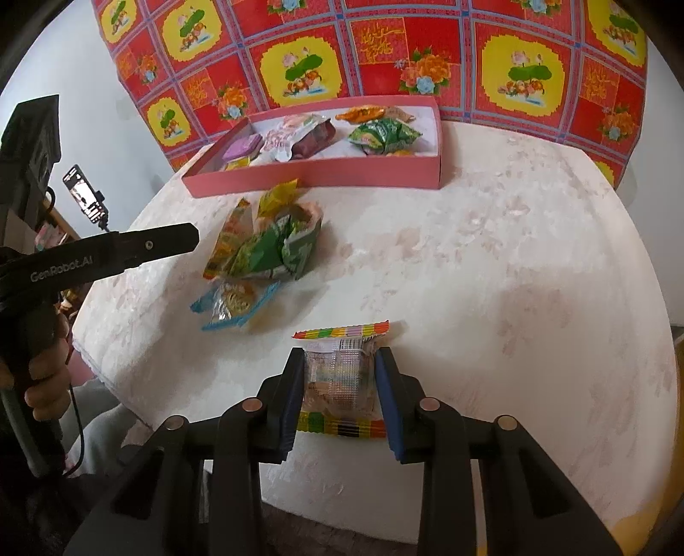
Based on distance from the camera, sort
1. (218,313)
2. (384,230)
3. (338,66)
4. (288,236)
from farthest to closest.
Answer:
(338,66)
(384,230)
(288,236)
(218,313)

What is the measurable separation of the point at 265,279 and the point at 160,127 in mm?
489

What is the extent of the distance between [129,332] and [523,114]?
1.664ft

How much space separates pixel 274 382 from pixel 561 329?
0.513ft

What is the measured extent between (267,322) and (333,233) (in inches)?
3.11

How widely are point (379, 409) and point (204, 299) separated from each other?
0.408 ft

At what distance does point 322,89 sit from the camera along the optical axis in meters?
0.287

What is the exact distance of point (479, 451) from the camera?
60mm

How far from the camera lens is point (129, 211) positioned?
2.159ft

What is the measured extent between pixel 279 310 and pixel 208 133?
1.372 feet

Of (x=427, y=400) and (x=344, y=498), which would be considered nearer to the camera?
(x=427, y=400)

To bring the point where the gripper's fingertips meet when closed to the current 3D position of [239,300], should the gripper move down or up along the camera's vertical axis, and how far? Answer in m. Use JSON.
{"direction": "up", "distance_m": 0.029}

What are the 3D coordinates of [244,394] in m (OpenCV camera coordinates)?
(-0.056, 0.061, 0.134)

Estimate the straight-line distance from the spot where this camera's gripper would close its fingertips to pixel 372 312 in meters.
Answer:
0.033

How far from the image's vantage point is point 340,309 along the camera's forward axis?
153mm

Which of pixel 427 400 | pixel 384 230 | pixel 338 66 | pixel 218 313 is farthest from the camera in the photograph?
pixel 338 66

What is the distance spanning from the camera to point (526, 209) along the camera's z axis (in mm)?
167

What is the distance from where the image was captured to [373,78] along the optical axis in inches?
10.18

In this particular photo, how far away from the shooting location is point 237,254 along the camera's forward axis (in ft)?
0.496

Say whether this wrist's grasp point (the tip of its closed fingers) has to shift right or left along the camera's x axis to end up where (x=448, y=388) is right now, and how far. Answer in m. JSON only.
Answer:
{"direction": "right", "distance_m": 0.052}

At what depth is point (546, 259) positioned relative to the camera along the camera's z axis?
0.141m

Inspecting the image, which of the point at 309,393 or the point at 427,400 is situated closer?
the point at 427,400

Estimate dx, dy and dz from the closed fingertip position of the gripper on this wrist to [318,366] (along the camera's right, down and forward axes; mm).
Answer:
(-12, -2, -18)

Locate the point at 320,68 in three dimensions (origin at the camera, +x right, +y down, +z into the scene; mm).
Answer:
(-29, -288, 258)

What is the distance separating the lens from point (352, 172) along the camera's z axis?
20.3cm

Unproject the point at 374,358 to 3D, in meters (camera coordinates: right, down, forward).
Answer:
(0.014, 0.032, 0.112)

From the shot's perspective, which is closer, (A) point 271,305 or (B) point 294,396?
(B) point 294,396
